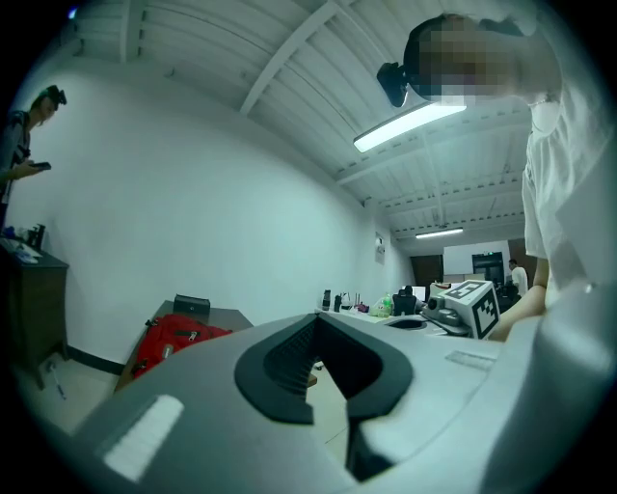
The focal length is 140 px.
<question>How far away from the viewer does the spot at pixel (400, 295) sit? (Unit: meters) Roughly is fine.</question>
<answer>Somewhere near 2.57 meters.</answer>
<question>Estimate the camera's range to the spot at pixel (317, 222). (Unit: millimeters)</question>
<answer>Estimated at 1869 millimeters.</answer>
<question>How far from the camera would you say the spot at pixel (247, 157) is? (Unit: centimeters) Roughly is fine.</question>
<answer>It's about 127 centimeters away.</answer>
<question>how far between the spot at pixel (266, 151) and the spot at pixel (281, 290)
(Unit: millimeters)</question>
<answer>Just about 1517 millimeters.</answer>
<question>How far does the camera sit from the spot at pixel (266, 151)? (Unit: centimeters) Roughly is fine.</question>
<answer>Somewhere near 142 centimeters.</answer>
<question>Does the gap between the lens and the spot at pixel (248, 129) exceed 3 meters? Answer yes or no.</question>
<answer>No</answer>
